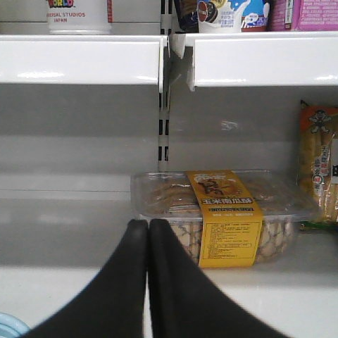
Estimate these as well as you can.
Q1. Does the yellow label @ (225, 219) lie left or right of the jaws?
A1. Right for the yellow label @ (225, 219).

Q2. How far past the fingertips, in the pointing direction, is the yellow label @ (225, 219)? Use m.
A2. 0.262 meters.

